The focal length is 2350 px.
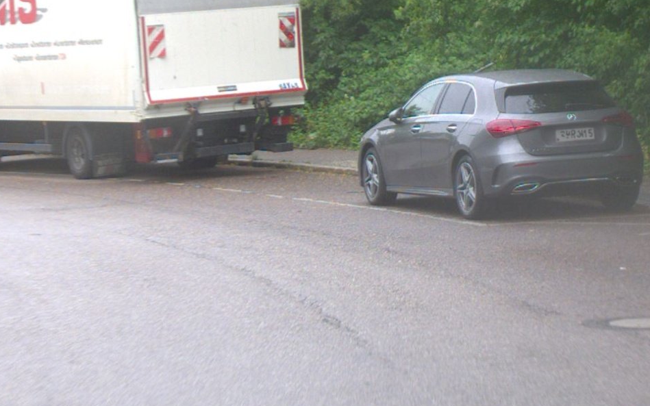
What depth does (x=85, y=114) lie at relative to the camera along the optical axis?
109 ft

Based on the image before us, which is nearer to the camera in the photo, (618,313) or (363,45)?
(618,313)

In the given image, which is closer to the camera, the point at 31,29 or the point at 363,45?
the point at 31,29

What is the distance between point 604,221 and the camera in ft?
73.6

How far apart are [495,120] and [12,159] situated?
1598cm

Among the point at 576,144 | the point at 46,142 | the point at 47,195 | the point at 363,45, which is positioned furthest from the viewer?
the point at 363,45

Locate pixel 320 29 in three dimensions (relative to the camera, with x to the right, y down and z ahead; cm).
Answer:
(-7, -239, 3235)

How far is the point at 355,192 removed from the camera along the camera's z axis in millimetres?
27178

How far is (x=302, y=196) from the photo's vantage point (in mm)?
27018

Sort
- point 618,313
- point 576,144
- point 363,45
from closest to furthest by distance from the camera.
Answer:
point 618,313 → point 576,144 → point 363,45

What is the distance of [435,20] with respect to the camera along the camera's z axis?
37368mm

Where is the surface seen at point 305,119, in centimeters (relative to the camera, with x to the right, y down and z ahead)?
(-27, -115, 3240)

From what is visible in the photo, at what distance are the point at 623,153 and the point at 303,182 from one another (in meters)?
7.12

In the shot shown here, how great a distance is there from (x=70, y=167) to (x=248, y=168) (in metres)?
3.83

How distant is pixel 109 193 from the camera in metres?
29.1

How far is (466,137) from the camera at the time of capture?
23.8 metres

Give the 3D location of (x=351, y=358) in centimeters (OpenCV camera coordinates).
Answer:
(14, 83, 1268)

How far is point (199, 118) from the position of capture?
32068mm

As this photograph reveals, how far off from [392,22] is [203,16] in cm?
654

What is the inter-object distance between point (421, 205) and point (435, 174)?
177 centimetres

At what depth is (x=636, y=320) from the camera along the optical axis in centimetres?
1401

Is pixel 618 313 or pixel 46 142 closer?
pixel 618 313

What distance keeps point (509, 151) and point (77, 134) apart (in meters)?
12.9
